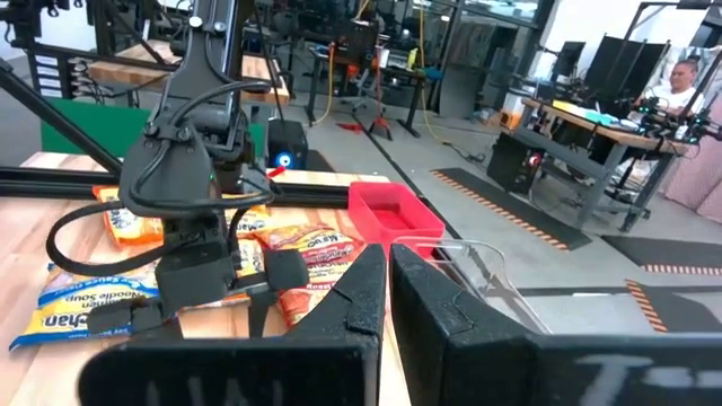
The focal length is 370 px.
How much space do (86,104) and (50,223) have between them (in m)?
1.132

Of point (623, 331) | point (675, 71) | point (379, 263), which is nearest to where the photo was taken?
point (379, 263)

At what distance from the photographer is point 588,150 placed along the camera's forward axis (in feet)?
10.221

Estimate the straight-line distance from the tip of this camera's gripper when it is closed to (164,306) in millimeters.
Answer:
253

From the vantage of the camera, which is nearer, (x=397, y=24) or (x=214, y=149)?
(x=214, y=149)

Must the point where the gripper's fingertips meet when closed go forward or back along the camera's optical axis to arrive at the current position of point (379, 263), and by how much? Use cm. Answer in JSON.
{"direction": "back", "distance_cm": 1.9}

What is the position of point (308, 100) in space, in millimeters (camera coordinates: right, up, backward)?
(-619, 1237, -4554)

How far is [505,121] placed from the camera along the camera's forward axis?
552.9cm

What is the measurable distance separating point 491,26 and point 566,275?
161.46 inches

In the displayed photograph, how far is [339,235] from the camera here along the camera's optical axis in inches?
23.35

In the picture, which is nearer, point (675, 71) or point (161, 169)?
point (161, 169)

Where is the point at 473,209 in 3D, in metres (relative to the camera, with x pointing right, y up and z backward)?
(0.953, -0.067, -3.067)

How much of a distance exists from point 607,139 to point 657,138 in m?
0.319

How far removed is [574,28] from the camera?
448.9 centimetres

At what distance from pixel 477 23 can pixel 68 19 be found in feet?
15.892

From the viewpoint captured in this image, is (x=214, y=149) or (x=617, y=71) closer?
(x=214, y=149)

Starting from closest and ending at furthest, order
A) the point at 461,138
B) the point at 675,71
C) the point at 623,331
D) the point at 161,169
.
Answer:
the point at 161,169 → the point at 623,331 → the point at 675,71 → the point at 461,138

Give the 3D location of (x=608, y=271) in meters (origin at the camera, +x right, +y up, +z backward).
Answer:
(1.751, -0.492, -2.556)

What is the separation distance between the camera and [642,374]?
0.120 ft

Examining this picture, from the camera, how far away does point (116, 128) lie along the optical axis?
146.1 centimetres

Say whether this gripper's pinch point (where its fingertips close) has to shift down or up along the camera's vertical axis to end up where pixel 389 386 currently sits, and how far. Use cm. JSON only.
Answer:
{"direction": "down", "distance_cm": 19.0}

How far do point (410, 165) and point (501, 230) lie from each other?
1259mm

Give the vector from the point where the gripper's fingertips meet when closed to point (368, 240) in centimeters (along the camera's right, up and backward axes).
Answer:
(0.7, -5.2, -54.6)

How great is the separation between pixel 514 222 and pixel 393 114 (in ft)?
8.930

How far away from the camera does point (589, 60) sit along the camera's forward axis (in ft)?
12.816

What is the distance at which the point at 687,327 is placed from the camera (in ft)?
7.016

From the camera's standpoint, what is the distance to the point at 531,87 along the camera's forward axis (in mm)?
4356
